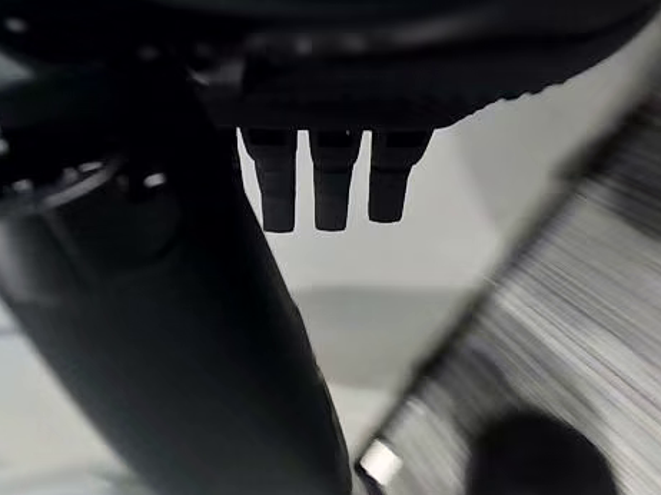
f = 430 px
<question>In this picture, how far from the camera is the point at (x=417, y=156), in inches?</question>
<answer>4.9</answer>
<question>Determine the additional camera distance of the point at (x=262, y=449) over the point at (x=93, y=339). Report lengths in inches.</question>
<answer>0.8</answer>
<question>How big is the depth gap between the point at (x=295, y=482) and the point at (x=56, y=76), in inches?</question>
<answer>1.8</answer>
<question>Compute the depth of the point at (x=399, y=82) in camera coordinates. Report lengths in inches.</question>
<answer>2.6</answer>
<question>How far does the camera sit from the point at (x=191, y=285), in inches?</question>
<answer>2.5</answer>
<question>Distance of the point at (x=93, y=339) relative to the point at (x=295, y=482), in inches?</question>
<answer>2.2</answer>
